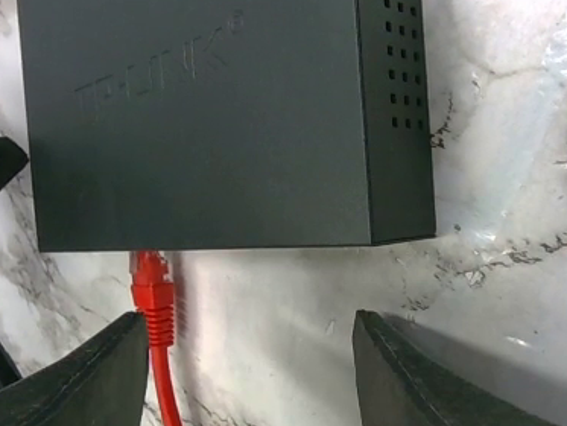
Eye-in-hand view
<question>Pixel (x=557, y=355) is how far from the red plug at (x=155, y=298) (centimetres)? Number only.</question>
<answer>12.2</answer>
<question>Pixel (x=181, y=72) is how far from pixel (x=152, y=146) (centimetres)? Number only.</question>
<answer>2.3</answer>
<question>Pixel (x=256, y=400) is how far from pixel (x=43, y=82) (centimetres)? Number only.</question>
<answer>13.5</answer>
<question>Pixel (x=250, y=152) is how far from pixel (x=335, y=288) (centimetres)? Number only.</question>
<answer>4.4</answer>
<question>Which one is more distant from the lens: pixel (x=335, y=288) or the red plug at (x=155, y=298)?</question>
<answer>red plug at (x=155, y=298)</answer>
